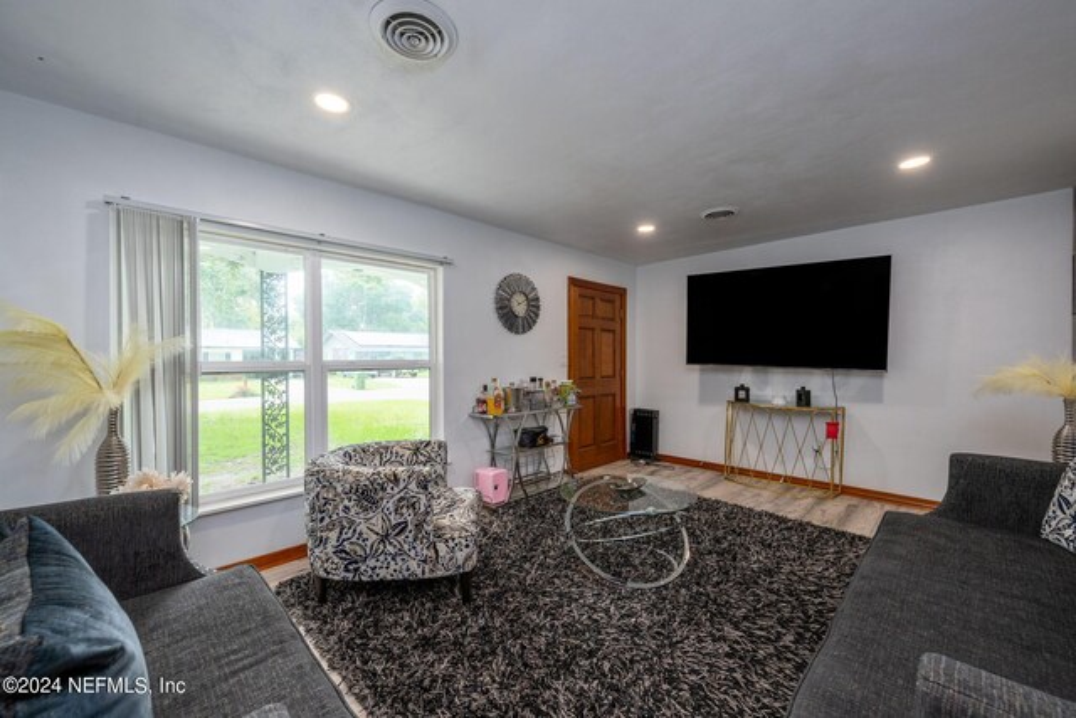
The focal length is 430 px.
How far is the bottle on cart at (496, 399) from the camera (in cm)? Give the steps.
Edges: (496, 377), (495, 416)
Actual size ≈ 33.9 cm
Apparent size = √((496 − 495)² + (416 − 377)²) = 39 px
Distance from the camera = focal length × actual size / apparent size = 430 × 33.9 / 39 = 373.8 cm
